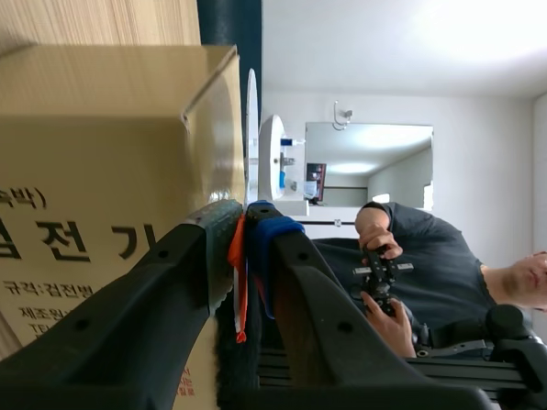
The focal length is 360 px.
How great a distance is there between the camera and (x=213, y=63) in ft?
0.499

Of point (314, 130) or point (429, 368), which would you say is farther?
point (314, 130)

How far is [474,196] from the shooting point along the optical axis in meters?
2.341

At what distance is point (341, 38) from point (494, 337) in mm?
1511

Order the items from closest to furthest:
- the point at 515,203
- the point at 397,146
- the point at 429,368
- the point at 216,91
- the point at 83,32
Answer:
the point at 216,91, the point at 83,32, the point at 429,368, the point at 515,203, the point at 397,146

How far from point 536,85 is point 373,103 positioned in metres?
0.968

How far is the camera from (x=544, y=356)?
2.413 feet

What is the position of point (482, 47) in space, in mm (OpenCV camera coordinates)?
(1057, -800, 1784)

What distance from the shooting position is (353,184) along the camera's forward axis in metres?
2.806

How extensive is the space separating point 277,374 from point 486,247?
2091 millimetres

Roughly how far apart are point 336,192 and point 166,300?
2791mm

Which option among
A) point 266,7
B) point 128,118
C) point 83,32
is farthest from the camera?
point 266,7

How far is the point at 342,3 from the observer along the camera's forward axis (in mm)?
1533

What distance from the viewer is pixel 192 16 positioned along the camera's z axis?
435 mm

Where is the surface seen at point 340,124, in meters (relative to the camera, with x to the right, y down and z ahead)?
(0.463, -0.555, 2.465)

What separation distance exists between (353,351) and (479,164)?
266.6cm

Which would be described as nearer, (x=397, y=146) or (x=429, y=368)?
(x=429, y=368)

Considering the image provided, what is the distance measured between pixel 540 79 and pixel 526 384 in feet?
6.678

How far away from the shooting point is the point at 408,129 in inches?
95.60

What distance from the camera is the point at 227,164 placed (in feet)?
0.534

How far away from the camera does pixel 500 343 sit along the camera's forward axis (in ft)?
2.633

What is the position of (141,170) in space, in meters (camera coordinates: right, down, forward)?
(-0.040, -0.011, 0.110)

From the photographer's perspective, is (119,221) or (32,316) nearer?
(119,221)
